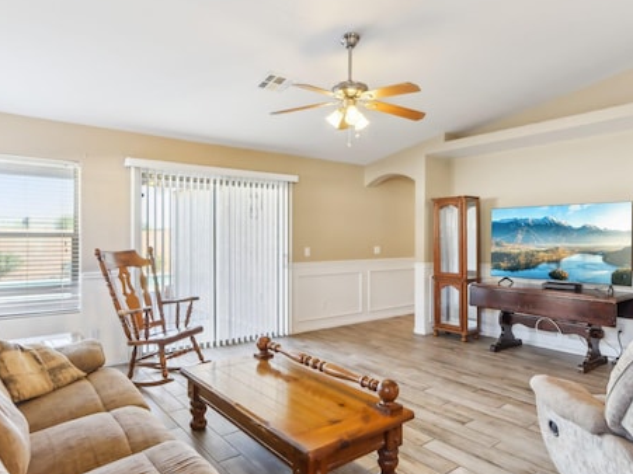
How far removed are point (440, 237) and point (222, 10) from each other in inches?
150

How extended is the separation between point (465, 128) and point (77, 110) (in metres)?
4.24

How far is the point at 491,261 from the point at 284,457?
408cm

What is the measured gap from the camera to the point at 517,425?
290cm

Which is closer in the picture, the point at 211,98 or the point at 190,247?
the point at 211,98

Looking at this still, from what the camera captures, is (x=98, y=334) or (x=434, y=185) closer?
(x=98, y=334)

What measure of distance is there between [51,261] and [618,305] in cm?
538

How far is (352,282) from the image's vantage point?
20.9 ft

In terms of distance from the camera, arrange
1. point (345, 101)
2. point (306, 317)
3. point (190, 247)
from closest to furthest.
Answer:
point (345, 101) → point (190, 247) → point (306, 317)

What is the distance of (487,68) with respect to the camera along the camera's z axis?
3.89 m

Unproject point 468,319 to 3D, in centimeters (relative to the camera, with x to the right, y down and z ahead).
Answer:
(193, 104, 534)

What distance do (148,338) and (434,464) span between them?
8.68ft

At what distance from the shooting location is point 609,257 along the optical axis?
419 cm

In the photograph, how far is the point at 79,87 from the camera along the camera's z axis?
366cm

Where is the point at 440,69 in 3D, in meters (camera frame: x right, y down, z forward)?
(1.13, -1.52, 3.83)

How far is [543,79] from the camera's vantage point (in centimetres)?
423

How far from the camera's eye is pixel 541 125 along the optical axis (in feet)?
14.6

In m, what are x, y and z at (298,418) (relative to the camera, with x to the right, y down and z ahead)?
(-0.08, 0.89, 2.14)

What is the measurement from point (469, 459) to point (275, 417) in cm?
123

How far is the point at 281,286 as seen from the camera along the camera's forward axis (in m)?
5.65

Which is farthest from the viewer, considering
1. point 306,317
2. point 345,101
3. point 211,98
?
point 306,317

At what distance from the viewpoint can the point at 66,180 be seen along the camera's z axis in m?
4.30

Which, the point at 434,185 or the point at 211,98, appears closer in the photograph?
the point at 211,98
